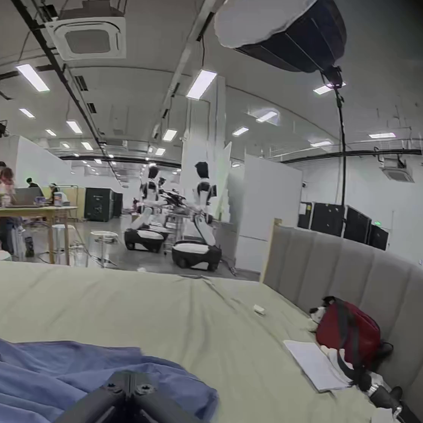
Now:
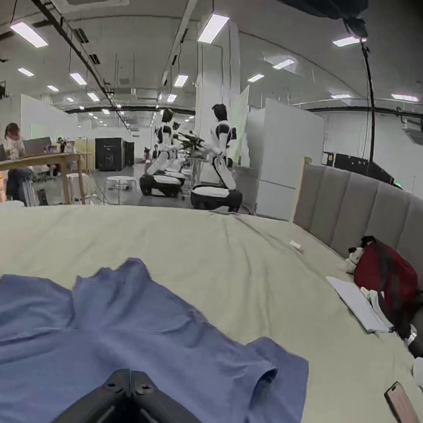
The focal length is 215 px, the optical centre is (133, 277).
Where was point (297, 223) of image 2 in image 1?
[266, 283]
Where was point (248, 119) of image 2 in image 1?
[229, 175]
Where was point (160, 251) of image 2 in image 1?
[125, 320]
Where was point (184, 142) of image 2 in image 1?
[167, 199]
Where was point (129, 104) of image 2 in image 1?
[120, 156]
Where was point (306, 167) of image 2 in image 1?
[275, 229]
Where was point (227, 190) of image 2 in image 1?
[206, 246]
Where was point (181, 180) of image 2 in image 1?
[164, 234]
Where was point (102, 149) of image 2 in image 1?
[91, 199]
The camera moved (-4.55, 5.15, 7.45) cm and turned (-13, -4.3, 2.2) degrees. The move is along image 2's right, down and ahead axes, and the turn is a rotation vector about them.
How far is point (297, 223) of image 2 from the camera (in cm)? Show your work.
Same point in image 1: (266, 283)
Lens distortion: too large to triangulate
Estimated depth ≈ 89.0 cm
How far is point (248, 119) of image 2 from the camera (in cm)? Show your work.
Same point in image 1: (229, 175)
Lens distortion: too large to triangulate
Estimated depth ≈ 248.2 cm
